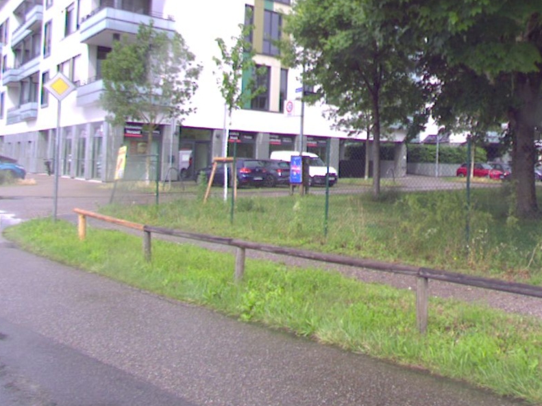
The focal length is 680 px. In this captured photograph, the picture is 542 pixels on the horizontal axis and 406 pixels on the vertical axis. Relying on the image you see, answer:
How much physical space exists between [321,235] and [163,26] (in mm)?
27559

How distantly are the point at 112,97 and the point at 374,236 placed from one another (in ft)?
65.2

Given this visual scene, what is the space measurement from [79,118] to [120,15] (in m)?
7.91

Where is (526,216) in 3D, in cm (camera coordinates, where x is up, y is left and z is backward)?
(-41, -687, -1776)

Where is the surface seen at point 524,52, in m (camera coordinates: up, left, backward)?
(1.71, -2.98, -7.62)

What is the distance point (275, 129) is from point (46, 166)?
19474 mm

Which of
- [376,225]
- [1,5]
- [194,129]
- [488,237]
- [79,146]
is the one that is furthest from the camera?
[1,5]

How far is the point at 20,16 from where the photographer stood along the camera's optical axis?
68866 mm

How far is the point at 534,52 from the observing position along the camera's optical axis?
7.71 meters

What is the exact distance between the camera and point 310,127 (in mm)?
46808

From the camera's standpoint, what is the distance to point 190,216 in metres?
16.0

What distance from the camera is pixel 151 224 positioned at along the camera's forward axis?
16.0 metres

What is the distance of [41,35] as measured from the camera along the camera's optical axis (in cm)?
5416

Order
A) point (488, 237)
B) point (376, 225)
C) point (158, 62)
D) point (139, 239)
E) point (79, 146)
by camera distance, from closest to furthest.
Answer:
point (139, 239) → point (488, 237) → point (376, 225) → point (158, 62) → point (79, 146)

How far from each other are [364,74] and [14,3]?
53.6 m

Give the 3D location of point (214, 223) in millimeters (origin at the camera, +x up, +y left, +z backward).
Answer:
(-380, 1091, -14481)

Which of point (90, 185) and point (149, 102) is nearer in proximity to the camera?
point (149, 102)

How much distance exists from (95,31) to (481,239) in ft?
95.5

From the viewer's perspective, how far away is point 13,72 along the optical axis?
69.8 m

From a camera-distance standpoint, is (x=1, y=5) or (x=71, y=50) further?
(x=1, y=5)

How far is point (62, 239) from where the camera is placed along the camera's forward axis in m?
13.0

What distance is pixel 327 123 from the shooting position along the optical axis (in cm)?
4794

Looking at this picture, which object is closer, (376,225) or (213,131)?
(376,225)
